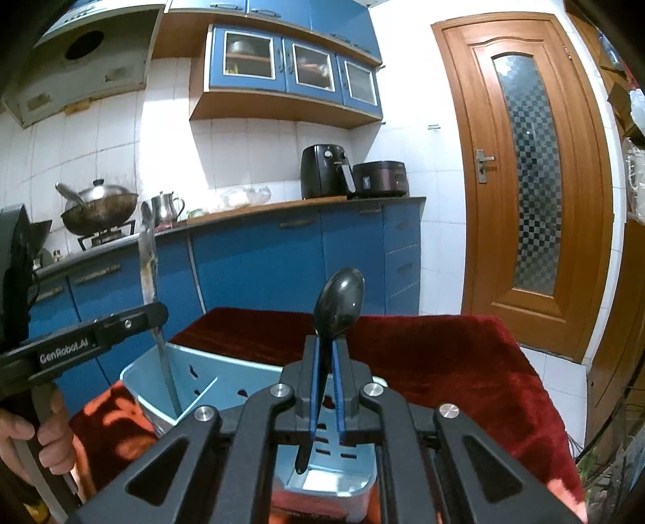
* **point (x=220, y=302) camera distance (centimetres):** 69
* **closer: the black spoon at (x=339, y=306) or the red-covered desk at (x=444, y=355):** black spoon
* **est. distance the red-covered desk at (x=444, y=355) to the black spoon at (x=339, y=306) (centimetres):** 23
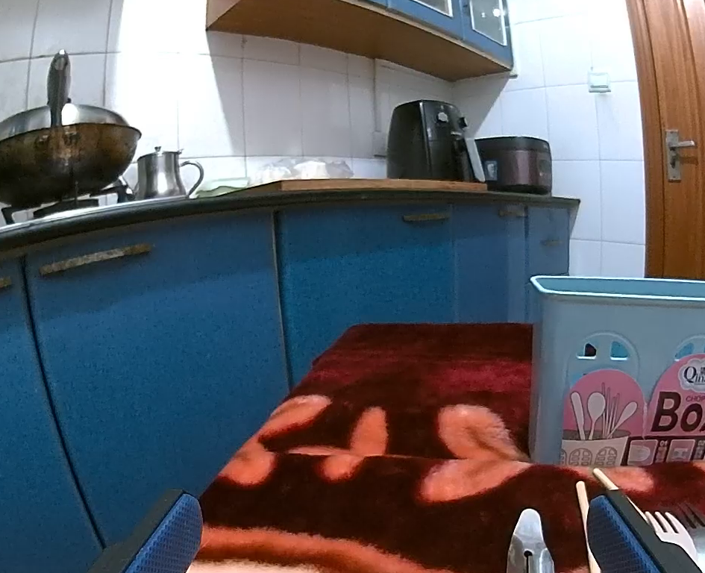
* **point (x=144, y=52) camera distance (centimetres):** 99
* **closer: point (x=452, y=225) or the light blue utensil box at (x=656, y=371):** light blue utensil box at (x=656, y=371)
* **est. distance the light blue utensil box at (x=656, y=371) to point (x=144, y=52) (centimetres):** 124
